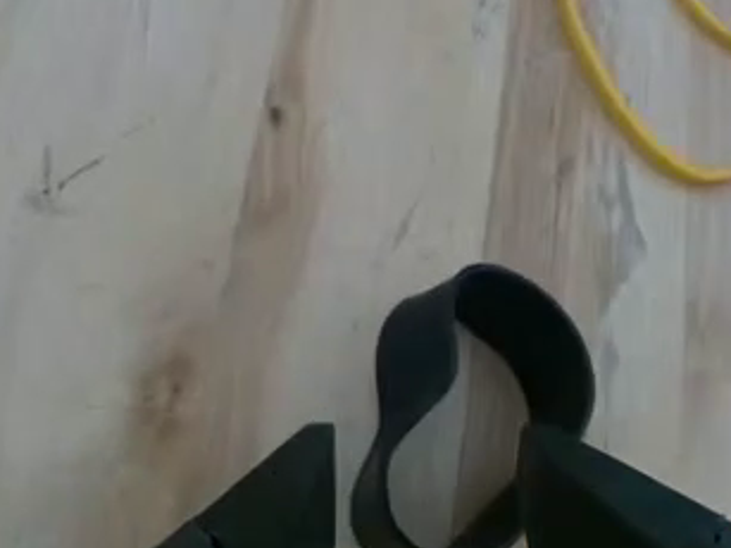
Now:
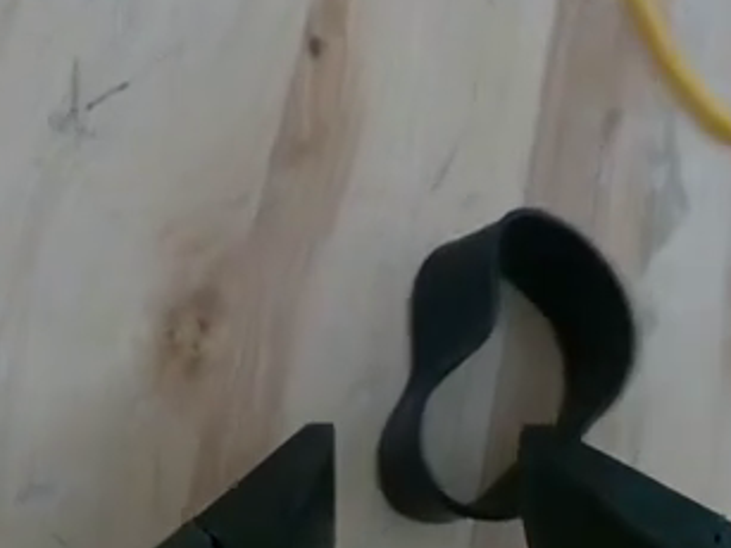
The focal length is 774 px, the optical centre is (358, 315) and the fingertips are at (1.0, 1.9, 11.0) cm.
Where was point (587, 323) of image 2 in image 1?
[546, 369]
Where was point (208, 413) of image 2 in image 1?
[183, 472]
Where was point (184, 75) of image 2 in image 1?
[151, 149]
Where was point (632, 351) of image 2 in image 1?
[592, 392]
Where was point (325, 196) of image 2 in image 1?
[288, 259]
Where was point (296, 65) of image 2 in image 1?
[257, 135]
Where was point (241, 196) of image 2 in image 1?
[208, 264]
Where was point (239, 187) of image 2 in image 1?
[206, 254]
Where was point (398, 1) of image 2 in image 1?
[354, 68]
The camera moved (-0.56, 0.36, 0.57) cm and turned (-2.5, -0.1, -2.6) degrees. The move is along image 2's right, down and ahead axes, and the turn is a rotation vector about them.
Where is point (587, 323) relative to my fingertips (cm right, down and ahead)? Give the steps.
Match in image 1: (546, 369)
Lens distortion: small
Without the rotation = (546, 369) rotated by (2.5, 0.1, 2.6) degrees = (545, 344)
Shift in x = 545 − 587 = -42 px
Pixels from centre = 545 − 358 = 187 px
Depth = (focal length × move right − pixels from centre × move ahead) ÷ shift = (774 × (-0.56) − 187 × 0.57) ÷ (-42) = (-433.44 − 106.59) ÷ (-42) = -540.03 ÷ (-42) = 12.9 cm
Right of the camera = (x − centre x) × depth ÷ focal length = (587 − 358) × 12.9 ÷ 774 = 3.8 cm
Down from the camera = (y − centre y) × depth ÷ focal length = (323 − 315) × 12.9 ÷ 774 = 0.1 cm
Offset = (right, down, depth) − fingertips = (3.8, 0.1, 12.9) − (1.0, 1.9, 11.0) = (2.8, -1.8, 1.9) cm
Between the fingers? no
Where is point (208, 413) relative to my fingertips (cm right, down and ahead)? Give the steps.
Match in image 1: (183, 472)
Lens distortion: small
Without the rotation = (183, 472) rotated by (2.5, 0.1, 2.6) degrees = (180, 429)
Shift in x = 180 − 208 = -28 px
Pixels from centre = 180 − 358 = -178 px
Depth = (focal length × move right − pixels from centre × move ahead) ÷ shift = (774 × (-0.56) − (-178) × 0.57) ÷ (-28) = (-433.44 − (-101.46)) ÷ (-28) = -331.98 ÷ (-28) = 11.9 cm
Right of the camera = (x − centre x) × depth ÷ focal length = (208 − 358) × 11.9 ÷ 774 = -2.3 cm
Down from the camera = (y − centre y) × depth ÷ focal length = (413 − 315) × 11.9 ÷ 774 = 1.5 cm
Offset = (right, down, depth) − fingertips = (-2.3, 1.5, 11.9) − (1.0, 1.9, 11.0) = (-3.3, -0.4, 0.9) cm
Between the fingers? maybe
